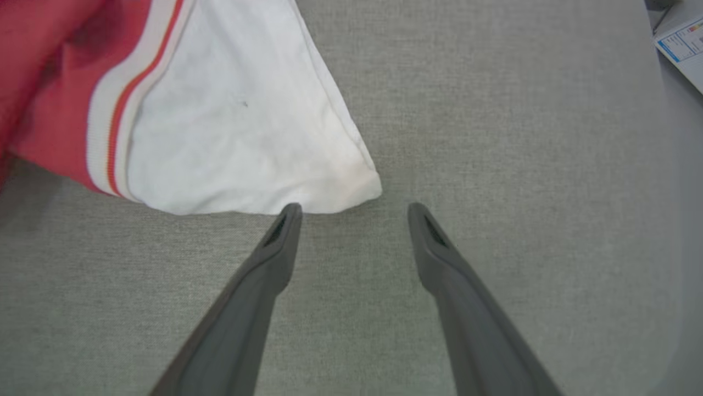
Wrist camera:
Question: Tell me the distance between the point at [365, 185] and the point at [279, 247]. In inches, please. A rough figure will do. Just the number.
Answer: 3

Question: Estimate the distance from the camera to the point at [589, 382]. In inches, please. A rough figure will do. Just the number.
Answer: 6

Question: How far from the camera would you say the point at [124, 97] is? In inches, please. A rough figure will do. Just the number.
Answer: 5

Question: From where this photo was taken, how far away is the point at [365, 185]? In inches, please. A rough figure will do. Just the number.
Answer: 6

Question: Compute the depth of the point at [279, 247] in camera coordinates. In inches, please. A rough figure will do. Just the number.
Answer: 3

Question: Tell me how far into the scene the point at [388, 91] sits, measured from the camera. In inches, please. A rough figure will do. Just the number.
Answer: 6

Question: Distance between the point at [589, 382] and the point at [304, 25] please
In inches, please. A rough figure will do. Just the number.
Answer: 11

